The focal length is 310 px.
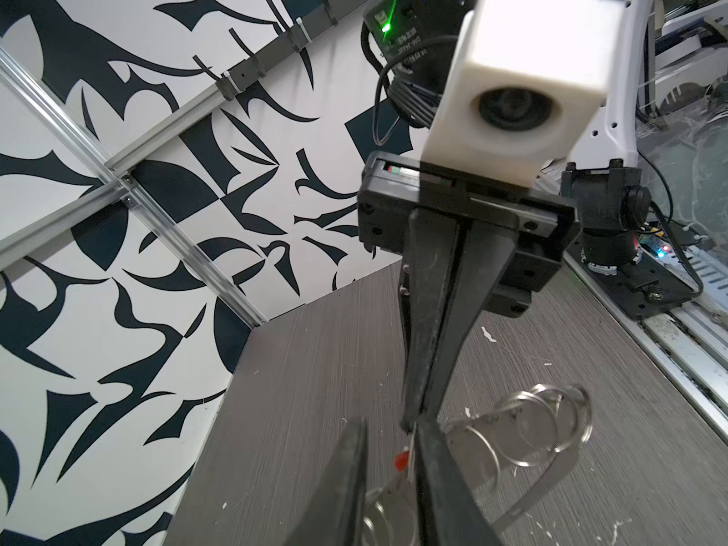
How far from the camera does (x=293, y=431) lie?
0.51m

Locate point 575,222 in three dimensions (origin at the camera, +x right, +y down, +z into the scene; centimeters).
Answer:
(9.2, -2.0, 12.4)

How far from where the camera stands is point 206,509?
501 mm

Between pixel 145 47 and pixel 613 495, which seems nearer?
pixel 613 495

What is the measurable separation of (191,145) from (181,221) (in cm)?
18.0

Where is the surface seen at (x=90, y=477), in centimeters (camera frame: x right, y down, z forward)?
(-39.5, 27.9, 49.5)

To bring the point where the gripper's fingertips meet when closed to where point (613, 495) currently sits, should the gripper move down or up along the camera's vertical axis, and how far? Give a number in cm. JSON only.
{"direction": "down", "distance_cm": 13.8}

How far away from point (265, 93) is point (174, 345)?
0.52m

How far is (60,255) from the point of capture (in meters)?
0.56

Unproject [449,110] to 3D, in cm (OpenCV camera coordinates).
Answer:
(2.3, -4.0, 7.7)

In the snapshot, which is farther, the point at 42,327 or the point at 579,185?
the point at 42,327

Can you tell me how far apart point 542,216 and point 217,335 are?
31.63 inches

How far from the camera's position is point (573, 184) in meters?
0.34

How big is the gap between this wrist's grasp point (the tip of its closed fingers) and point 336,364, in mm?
491

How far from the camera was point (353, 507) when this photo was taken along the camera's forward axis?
2.79 inches

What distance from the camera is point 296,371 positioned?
2.034 ft

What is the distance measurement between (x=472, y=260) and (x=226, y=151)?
2.216ft

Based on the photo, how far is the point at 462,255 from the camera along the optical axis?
119 millimetres

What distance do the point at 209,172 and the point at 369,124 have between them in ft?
1.18

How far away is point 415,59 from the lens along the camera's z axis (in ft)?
0.53

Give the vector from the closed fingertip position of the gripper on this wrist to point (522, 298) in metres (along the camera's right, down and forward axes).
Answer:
(0.077, -0.035, 0.061)

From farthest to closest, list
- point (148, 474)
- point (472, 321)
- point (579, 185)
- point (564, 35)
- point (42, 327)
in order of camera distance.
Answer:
point (148, 474) → point (42, 327) → point (579, 185) → point (472, 321) → point (564, 35)

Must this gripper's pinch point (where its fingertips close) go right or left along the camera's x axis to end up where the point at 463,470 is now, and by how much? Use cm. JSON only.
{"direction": "right", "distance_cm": 3.2}

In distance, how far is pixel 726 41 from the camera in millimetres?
524

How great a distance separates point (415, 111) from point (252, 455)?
0.55 metres

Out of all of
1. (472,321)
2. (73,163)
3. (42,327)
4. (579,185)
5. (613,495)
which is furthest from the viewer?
(73,163)

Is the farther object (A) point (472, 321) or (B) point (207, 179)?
(B) point (207, 179)
